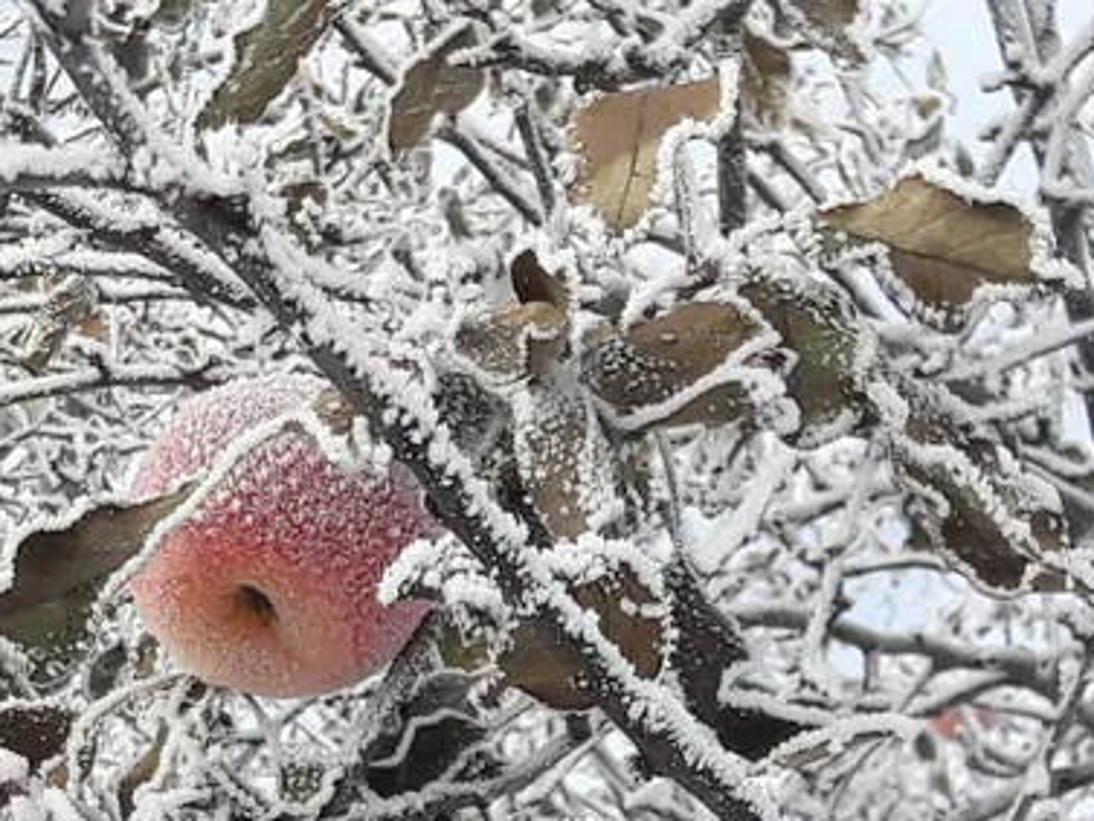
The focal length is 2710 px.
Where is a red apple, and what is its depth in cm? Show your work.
Position in the image: (274, 552)
Edges: (219, 390), (326, 691)
Span in the image = sqrt((326 - 219)**2 + (691 - 390)**2) = 319 px
Real span ~ 6.8 cm
Depth = focal length * real span / span in the image = 2710 * 6.8 / 319 = 57.8 cm
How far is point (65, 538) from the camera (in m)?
0.504
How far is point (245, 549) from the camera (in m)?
0.572
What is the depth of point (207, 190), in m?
0.401
